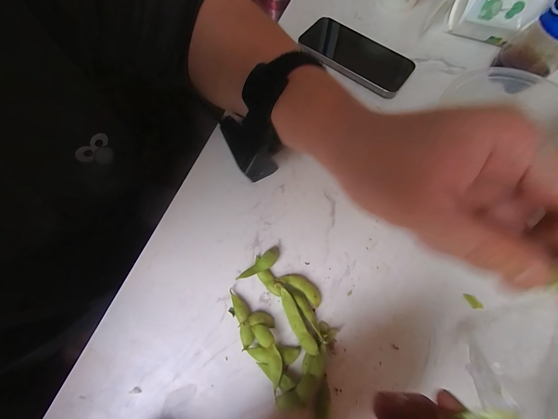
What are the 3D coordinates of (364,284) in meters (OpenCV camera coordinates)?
(0.080, 0.070, 0.225)

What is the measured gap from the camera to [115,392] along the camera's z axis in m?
0.184

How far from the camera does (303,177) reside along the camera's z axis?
0.844 feet

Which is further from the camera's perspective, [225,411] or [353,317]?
[353,317]

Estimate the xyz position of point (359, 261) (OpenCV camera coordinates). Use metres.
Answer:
(0.078, 0.050, 0.232)

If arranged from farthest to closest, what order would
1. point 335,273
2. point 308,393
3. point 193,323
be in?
point 335,273 > point 193,323 > point 308,393

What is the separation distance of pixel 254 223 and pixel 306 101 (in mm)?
119

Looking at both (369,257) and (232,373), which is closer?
(232,373)

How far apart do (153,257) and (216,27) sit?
0.215 m

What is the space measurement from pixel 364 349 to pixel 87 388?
22.2 cm

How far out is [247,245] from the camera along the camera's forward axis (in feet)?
0.750

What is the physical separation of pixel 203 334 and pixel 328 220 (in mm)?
153

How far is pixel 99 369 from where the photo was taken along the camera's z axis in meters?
0.188

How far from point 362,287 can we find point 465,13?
38.2cm

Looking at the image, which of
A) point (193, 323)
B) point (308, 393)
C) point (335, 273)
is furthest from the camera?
point (335, 273)

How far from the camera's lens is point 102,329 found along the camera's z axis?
0.647ft

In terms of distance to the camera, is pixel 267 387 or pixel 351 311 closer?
pixel 267 387

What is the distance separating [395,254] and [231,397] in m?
0.188

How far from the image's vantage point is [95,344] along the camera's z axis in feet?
0.633

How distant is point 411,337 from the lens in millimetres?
211

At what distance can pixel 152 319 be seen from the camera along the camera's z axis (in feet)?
0.664

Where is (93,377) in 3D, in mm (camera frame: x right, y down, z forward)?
(-144, 130, 187)

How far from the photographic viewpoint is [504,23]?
310 mm
